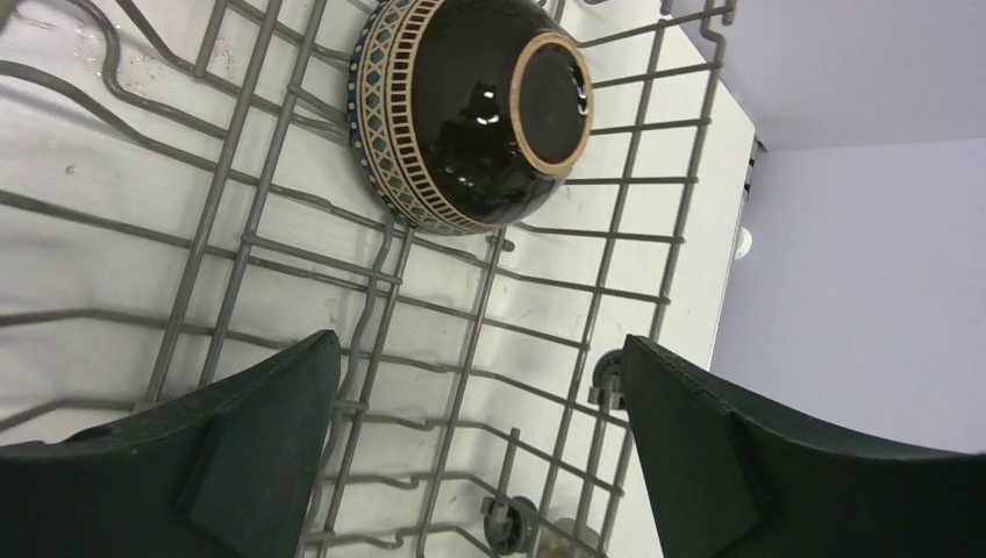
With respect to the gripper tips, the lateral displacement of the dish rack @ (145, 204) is 11 cm to the left.
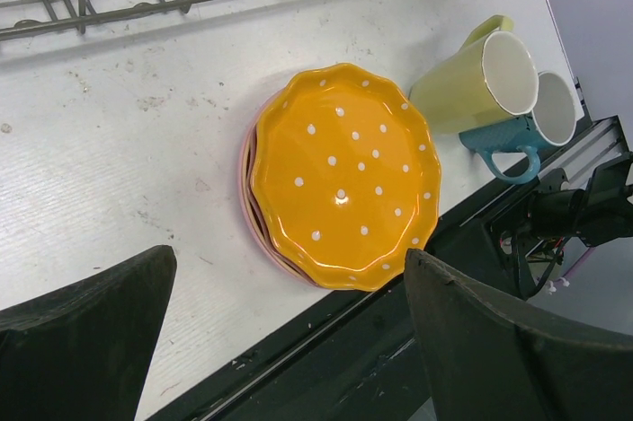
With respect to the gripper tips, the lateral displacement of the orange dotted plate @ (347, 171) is 4 cm to the right.
